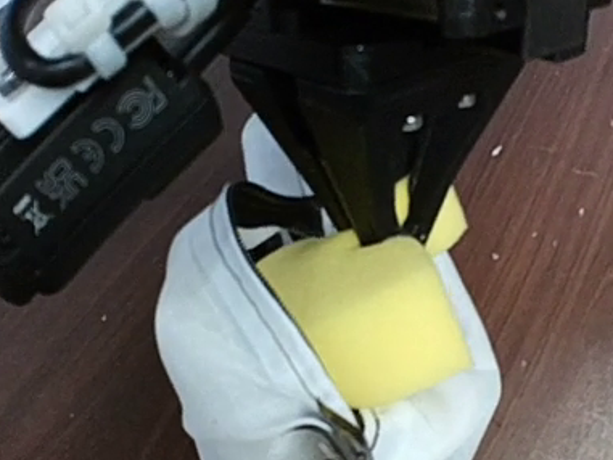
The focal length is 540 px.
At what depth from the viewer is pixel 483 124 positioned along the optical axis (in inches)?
5.64

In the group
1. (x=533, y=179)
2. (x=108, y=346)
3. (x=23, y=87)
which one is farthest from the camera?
(x=533, y=179)

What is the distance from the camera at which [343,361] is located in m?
0.124

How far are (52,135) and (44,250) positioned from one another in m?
0.019

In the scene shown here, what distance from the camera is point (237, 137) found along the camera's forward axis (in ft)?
1.114

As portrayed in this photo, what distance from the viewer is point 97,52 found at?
72 millimetres

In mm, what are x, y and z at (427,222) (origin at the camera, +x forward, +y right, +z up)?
(157, 35, 2)

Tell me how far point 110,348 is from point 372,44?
8.67 inches

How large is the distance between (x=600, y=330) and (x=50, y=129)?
0.261 metres

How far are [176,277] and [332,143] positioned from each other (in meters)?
0.050

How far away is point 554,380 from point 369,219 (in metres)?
0.158

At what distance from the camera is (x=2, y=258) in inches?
3.10

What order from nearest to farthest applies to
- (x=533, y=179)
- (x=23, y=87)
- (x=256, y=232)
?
(x=23, y=87) < (x=256, y=232) < (x=533, y=179)

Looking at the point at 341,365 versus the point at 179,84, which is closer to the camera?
the point at 179,84

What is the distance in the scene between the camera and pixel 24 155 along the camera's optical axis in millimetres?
76

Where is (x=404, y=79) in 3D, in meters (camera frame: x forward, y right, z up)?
(0.109, 0.020, 0.031)

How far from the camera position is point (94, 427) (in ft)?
0.791

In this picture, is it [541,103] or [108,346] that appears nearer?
[108,346]

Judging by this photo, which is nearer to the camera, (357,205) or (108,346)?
(357,205)

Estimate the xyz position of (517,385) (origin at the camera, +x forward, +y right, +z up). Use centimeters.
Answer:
(23.4, 9.8, -7.3)

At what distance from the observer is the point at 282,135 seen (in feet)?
0.476

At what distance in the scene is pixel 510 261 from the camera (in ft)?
0.893

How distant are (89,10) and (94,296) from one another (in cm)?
23.9
